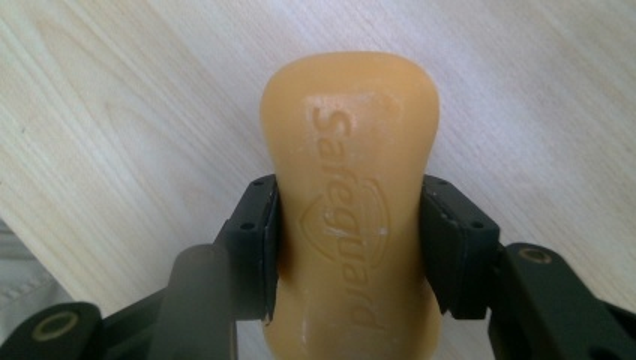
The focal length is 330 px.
The spot at pixel <54, 66> and the spot at pixel <206, 281>: which one is nearer to the camera?
spot at pixel <206, 281>
From the spot at pixel <624, 242>, how far is the spot at pixel <353, 317> in cm? No need to be exact. Leave out the unit.
10
I want to know how far the spot at pixel <42, 146> is from the camera. Report lengths in cm. No need to be exact. Leave out the unit.
13
Which is closer to where the photo was taken from, the spot at pixel <30, 311> or the spot at pixel <353, 317>?
spot at pixel <353, 317>
How far away from the viewer does the spot at pixel <624, 242> sit in cm? No need to be exact. Leave out the unit.
11
